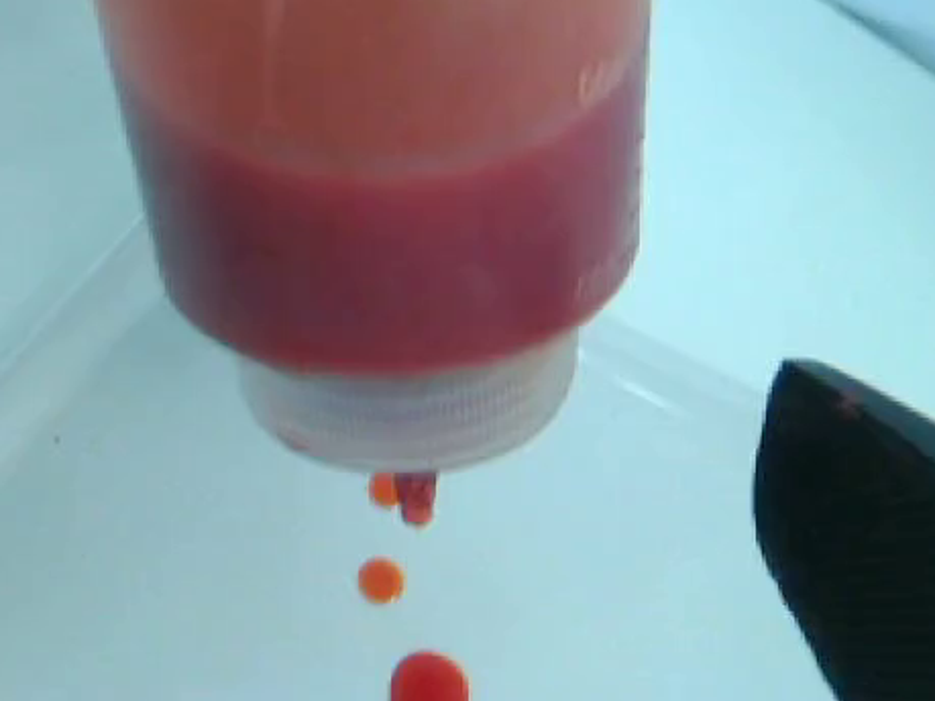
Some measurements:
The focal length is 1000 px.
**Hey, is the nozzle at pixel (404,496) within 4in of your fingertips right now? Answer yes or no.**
No

